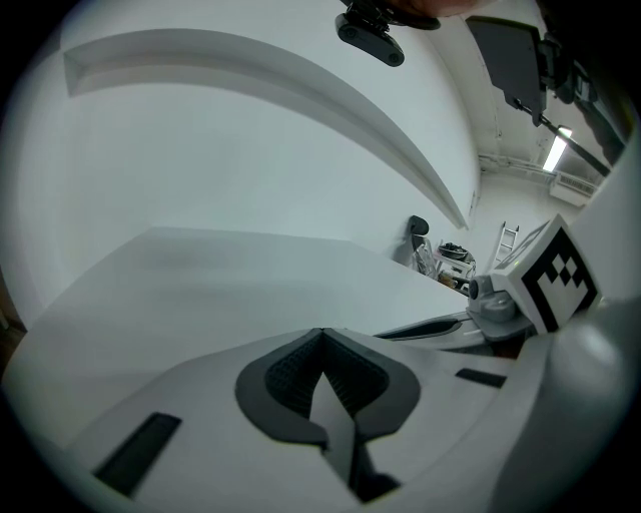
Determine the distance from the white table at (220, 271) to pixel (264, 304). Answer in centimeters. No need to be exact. 14 centimeters
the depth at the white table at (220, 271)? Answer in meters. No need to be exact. 0.29 meters
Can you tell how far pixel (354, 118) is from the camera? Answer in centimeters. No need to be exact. 68 centimeters
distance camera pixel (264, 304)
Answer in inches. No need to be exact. 9 inches
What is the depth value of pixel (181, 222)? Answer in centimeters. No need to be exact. 47 centimeters
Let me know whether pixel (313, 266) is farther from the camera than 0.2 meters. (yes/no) Yes
